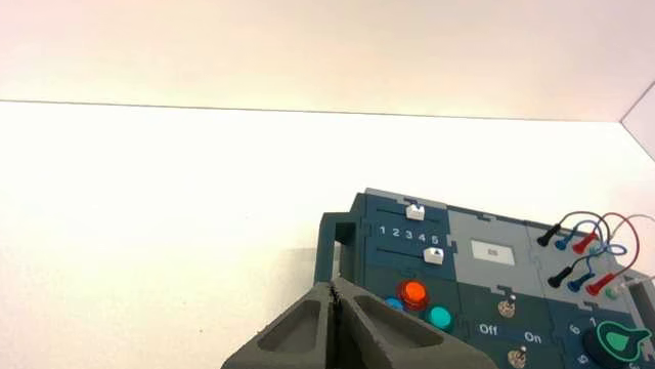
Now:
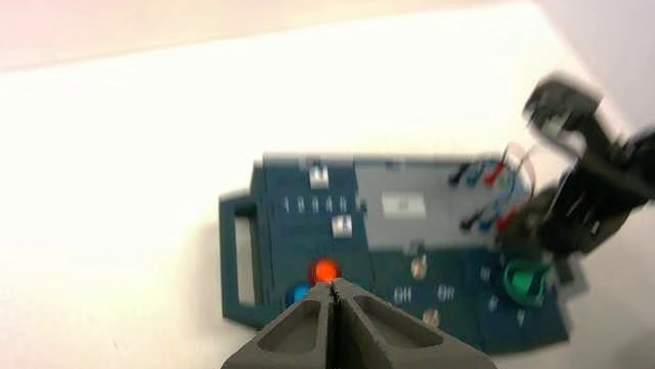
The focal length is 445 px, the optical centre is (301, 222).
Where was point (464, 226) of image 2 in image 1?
[552, 281]
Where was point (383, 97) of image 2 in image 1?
[472, 174]
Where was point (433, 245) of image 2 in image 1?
[521, 293]
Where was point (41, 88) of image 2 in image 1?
[181, 119]
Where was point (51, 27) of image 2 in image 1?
[204, 72]
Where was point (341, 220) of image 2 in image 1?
[432, 252]
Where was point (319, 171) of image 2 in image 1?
[416, 206]
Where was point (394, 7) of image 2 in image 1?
[487, 105]
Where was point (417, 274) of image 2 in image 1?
[504, 314]
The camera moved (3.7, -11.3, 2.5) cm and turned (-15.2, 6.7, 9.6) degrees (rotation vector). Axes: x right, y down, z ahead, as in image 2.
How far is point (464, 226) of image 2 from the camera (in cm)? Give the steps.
In image 1: (552, 281)
Lens distortion: small
Without the rotation = (552, 281) rotated by (15.2, -6.7, -9.6) degrees = (486, 126)
Parallax in y = 126 - 226 = -100 px
Pixels from centre = 126 - 222 = -96 px
Depth = (focal length * move down - pixels from centre * move ahead) / parallax = (445 * (-11.3) - (-96) * 2.5) / (-100) = (-5028.5 - (-240)) / (-100) = -4788.5 / (-100) = 47.9 cm
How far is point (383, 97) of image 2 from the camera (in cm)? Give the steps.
In image 1: (472, 174)
Lens distortion: small
Without the rotation = (472, 174) rotated by (15.2, -6.7, -9.6) degrees = (404, 27)
Parallax in y = 27 - 97 = -70 px
Pixels from centre = 27 - 222 = -195 px
Depth = (focal length * move down - pixels from centre * move ahead) / parallax = (445 * (-11.3) - (-195) * 2.5) / (-70) = (-5028.5 - (-487.5)) / (-70) = -4541 / (-70) = 64.9 cm
